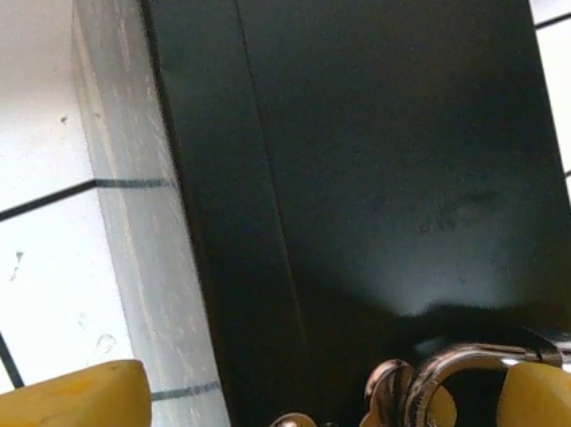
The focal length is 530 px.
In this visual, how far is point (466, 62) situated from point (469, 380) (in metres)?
0.059

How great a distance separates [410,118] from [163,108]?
0.044m

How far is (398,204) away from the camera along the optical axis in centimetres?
9.4

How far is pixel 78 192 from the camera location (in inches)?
9.64

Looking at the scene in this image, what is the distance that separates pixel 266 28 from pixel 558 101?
0.323 meters

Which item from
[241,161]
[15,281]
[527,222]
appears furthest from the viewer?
[15,281]

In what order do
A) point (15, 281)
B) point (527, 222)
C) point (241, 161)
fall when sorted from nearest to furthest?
point (241, 161)
point (527, 222)
point (15, 281)

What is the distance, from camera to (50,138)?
242 mm

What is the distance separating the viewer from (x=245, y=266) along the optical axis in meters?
0.084

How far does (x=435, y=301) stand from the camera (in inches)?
3.79

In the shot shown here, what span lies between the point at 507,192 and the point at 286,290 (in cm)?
5.2

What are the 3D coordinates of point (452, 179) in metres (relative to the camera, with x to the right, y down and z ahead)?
(0.032, -0.007, 0.099)

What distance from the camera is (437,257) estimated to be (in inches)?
3.82

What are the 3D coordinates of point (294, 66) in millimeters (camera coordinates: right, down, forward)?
(2, -24, 86)

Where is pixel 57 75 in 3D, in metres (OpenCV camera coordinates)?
(-0.102, -0.062, 0.243)

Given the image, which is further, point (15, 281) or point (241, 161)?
point (15, 281)

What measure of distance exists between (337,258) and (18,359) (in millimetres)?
199

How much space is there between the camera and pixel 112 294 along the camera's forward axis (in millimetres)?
249

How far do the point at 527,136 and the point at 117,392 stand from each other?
91mm

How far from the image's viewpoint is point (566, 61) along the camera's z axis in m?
0.348

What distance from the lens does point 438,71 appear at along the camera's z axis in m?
0.098

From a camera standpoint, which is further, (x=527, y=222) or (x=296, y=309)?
(x=527, y=222)

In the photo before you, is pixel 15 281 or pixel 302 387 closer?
pixel 302 387
